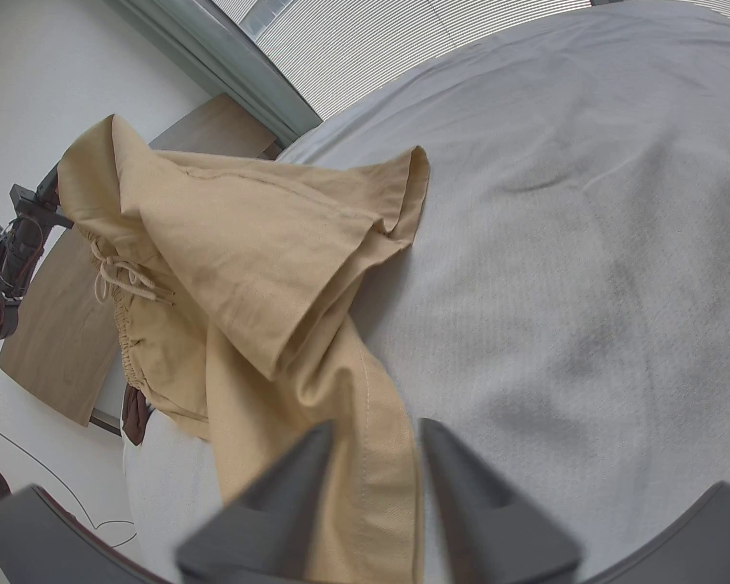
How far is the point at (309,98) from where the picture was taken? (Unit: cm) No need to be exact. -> Roughly 104 cm.
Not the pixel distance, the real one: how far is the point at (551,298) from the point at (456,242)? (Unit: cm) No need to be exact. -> It comes to 6 cm.
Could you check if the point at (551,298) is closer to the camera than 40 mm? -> Nope
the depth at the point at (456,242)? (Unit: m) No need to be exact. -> Somewhere near 0.13 m.
